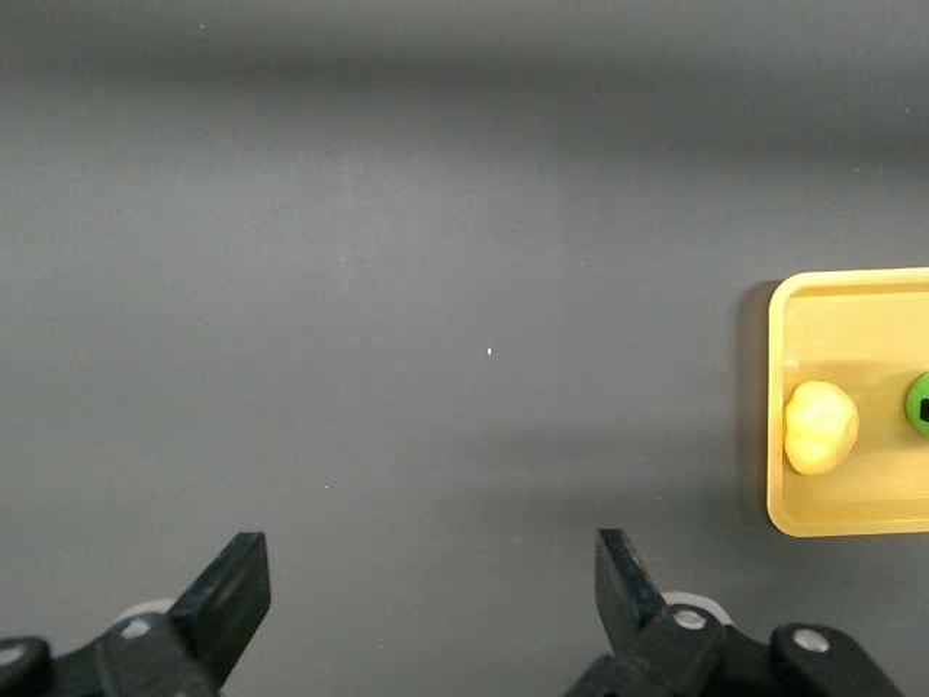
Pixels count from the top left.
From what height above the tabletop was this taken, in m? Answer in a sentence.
The camera is 0.568 m above the tabletop.
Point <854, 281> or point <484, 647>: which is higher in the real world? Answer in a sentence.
Of point <854, 281> and point <484, 647>, point <854, 281> is higher.
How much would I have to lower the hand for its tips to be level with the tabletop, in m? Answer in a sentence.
The fingertips are 0.410 m off the tabletop.
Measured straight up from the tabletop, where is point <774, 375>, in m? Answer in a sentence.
Relative to the tabletop, the height of point <774, 375> is 0.030 m.
